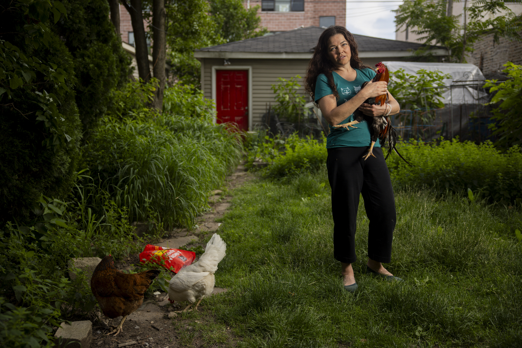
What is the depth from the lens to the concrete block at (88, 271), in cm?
259.8
